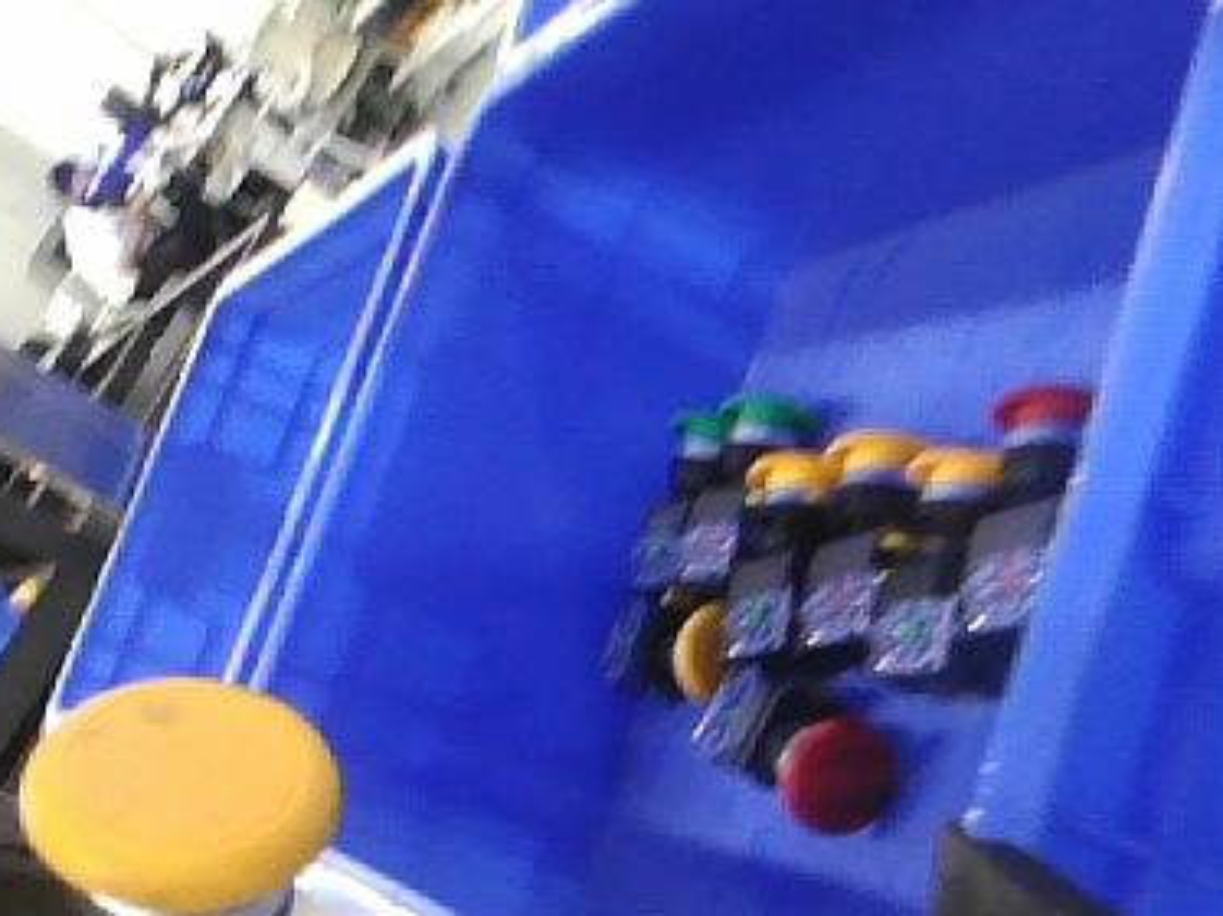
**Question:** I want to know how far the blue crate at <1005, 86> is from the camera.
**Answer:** 517 mm

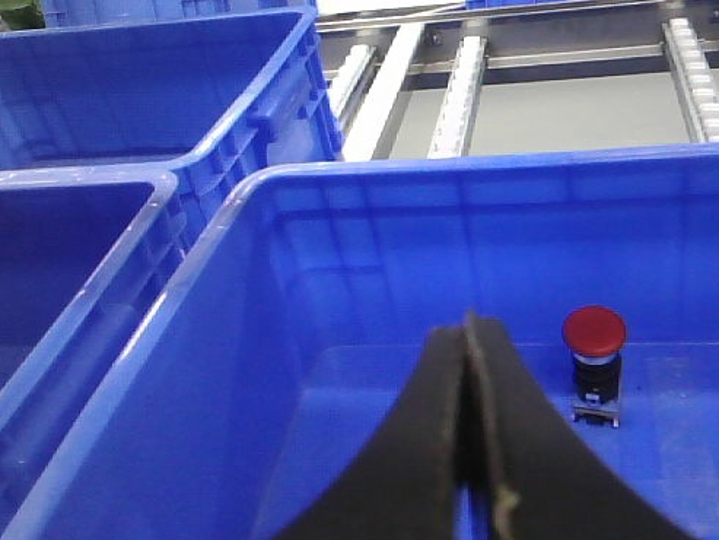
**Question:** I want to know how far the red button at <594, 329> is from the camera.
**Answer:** 437 mm

